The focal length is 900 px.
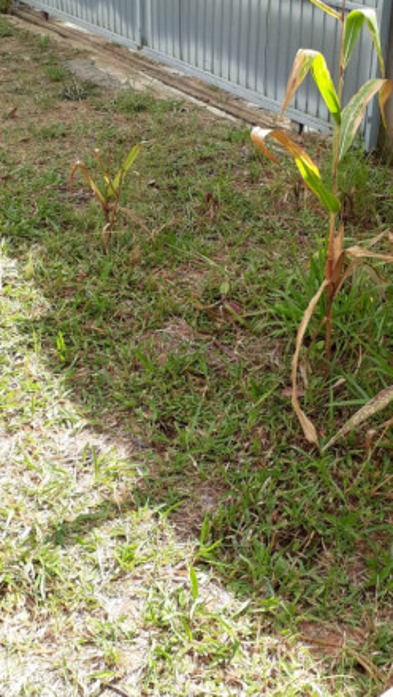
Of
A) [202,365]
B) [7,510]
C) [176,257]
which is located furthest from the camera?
[176,257]

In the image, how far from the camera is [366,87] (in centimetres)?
250

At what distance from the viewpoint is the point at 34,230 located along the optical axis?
3642 mm

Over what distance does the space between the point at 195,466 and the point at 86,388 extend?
510 millimetres

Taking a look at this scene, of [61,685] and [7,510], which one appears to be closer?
[61,685]

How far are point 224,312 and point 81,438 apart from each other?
73 centimetres

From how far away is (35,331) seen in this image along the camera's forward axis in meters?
3.01

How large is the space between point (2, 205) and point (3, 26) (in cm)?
381

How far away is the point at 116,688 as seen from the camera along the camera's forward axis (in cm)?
188

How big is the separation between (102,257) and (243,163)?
114cm

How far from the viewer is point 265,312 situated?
295 cm

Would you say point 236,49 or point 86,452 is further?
point 236,49

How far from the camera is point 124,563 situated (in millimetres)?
2142

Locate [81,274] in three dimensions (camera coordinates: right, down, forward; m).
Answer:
(-0.42, -0.27, 3.30)

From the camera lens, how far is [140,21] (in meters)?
5.95

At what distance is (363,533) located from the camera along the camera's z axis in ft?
7.19

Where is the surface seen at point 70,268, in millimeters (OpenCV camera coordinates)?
(-468, -298, 3345)

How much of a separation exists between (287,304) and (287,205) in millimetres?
958

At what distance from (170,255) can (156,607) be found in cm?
163

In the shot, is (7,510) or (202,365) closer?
(7,510)

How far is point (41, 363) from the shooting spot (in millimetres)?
2874

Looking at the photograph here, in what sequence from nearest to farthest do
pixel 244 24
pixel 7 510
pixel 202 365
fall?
pixel 7 510 < pixel 202 365 < pixel 244 24

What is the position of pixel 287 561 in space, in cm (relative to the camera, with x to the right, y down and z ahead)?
(22, 51, 215)
